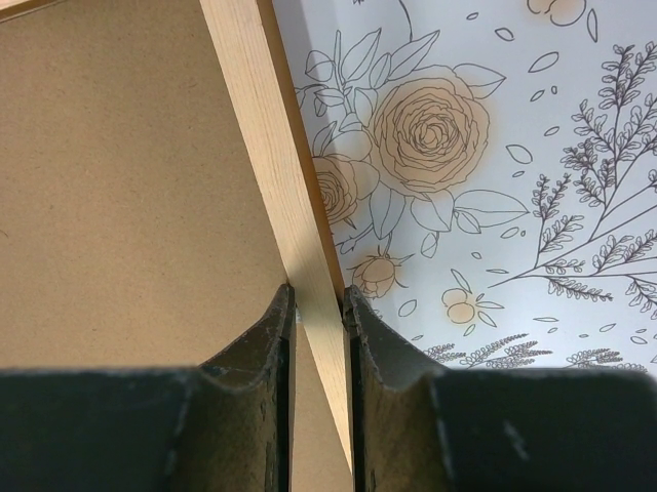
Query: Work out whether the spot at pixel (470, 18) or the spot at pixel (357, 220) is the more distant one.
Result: The spot at pixel (357, 220)
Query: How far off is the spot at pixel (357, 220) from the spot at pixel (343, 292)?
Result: Roughly 28 mm
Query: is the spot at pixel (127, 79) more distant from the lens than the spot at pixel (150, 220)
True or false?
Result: False
